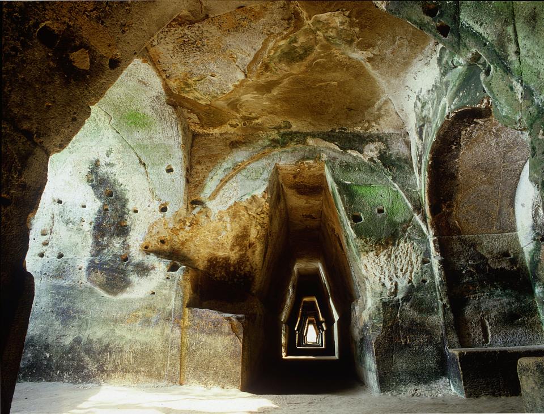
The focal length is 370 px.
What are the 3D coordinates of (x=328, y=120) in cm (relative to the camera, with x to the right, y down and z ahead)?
(61, -92, 395)

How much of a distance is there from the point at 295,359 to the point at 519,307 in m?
6.02

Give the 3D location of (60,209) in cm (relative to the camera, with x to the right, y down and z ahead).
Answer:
(-232, 3, 405)

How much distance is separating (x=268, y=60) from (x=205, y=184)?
152cm

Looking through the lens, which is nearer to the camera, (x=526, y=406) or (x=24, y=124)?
(x=24, y=124)

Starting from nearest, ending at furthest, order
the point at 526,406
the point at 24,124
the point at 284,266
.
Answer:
1. the point at 24,124
2. the point at 526,406
3. the point at 284,266

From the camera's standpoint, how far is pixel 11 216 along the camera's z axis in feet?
4.69

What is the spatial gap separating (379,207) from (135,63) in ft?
8.91

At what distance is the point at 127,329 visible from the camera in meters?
3.61

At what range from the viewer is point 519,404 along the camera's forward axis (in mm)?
2703

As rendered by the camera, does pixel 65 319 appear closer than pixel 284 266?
Yes

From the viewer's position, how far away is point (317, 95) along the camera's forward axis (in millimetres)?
3590

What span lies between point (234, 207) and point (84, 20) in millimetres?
2555

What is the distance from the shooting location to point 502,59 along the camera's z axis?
162 cm

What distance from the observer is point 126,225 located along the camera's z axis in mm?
3949

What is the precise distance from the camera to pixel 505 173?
3457 millimetres

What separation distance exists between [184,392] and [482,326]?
2.75m

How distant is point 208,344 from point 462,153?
9.71 feet

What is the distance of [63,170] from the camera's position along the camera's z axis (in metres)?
4.14

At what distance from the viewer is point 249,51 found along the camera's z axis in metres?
2.99

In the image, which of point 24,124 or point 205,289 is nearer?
point 24,124

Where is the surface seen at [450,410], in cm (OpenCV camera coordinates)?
(130, 148, 269)

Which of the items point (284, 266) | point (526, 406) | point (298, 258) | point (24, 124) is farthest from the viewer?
point (298, 258)
